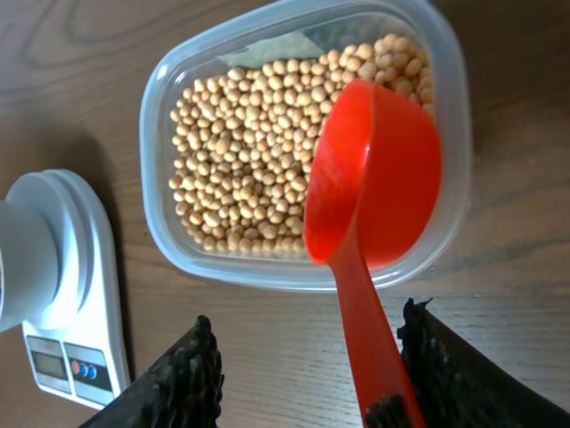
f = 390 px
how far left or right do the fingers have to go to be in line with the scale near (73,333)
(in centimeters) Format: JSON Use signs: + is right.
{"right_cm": -20.6}
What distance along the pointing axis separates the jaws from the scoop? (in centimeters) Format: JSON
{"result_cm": 4.4}
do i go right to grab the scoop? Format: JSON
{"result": true}
